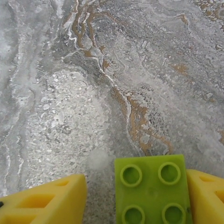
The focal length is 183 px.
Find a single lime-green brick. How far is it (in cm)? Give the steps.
Location: (151, 191)
Opposite edges: (115, 191), (188, 189)
Span in the image = √((188 − 115)² + (191 − 189)²) = 73 px
Physical span ≈ 3.1 cm
Depth = focal length × physical span ÷ span in the image = 183 × 3.1 ÷ 73 = 7.8 cm
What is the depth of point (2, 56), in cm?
12.9
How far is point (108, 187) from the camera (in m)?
0.098
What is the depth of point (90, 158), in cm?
10.3
